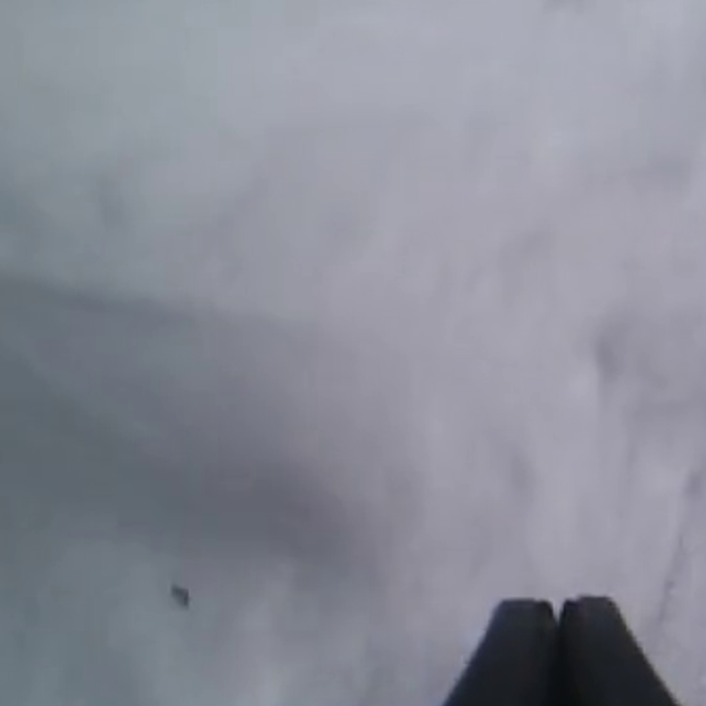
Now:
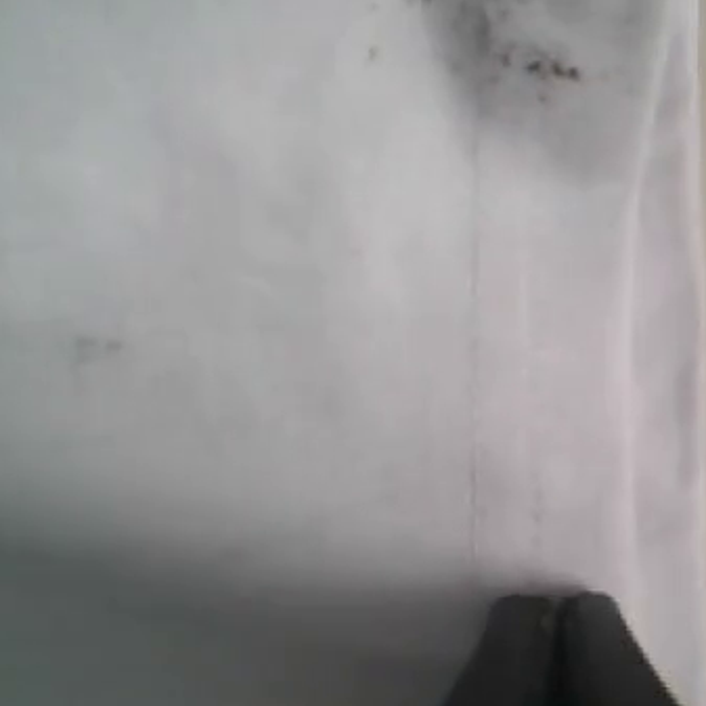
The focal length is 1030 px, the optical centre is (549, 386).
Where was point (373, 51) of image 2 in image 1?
out of view
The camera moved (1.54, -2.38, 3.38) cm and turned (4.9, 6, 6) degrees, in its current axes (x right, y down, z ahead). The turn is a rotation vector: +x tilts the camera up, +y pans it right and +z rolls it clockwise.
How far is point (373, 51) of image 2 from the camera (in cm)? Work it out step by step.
Match in image 1: out of view, so can't triangulate
Depth ≈ 10.6 cm
